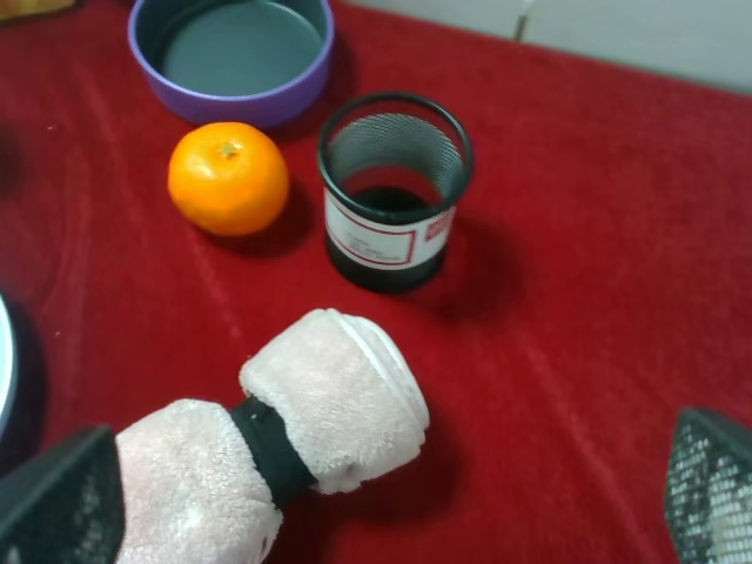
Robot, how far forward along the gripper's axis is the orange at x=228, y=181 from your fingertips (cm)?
I'd say 32.6 cm.
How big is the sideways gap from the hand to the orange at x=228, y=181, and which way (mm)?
Probably 92 mm to the left.
